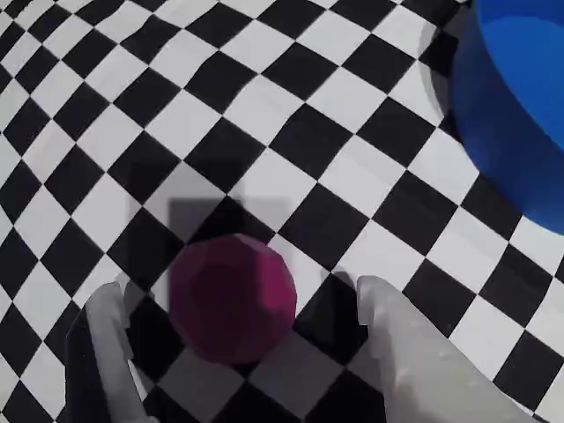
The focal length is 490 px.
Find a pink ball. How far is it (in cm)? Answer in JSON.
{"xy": [233, 295], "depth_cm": 11.0}
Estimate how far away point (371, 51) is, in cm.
16.7
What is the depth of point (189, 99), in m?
0.16
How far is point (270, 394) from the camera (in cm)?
13.0
